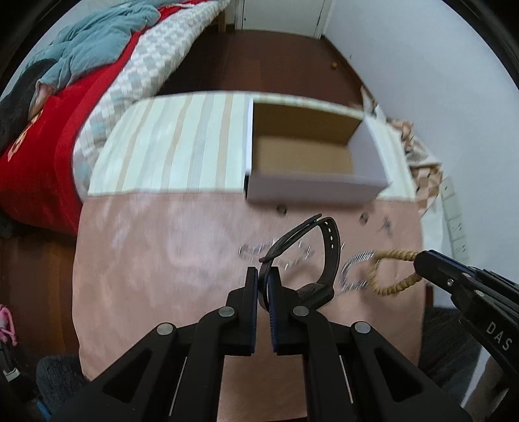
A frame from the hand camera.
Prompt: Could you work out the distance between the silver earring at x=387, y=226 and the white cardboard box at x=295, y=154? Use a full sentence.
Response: Going straight from the silver earring at x=387, y=226 to the white cardboard box at x=295, y=154 covers 18.3 cm.

